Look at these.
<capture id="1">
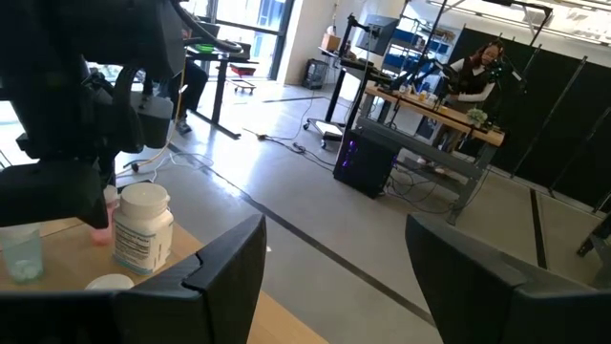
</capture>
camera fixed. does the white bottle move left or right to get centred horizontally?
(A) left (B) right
(B)

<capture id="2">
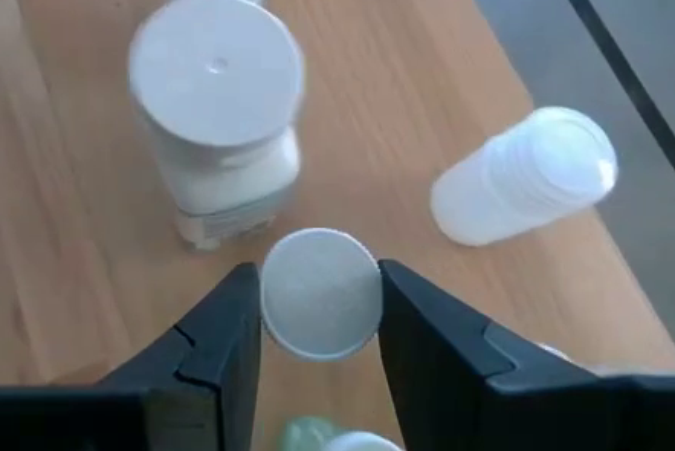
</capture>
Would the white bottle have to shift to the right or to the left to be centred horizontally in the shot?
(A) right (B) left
(B)

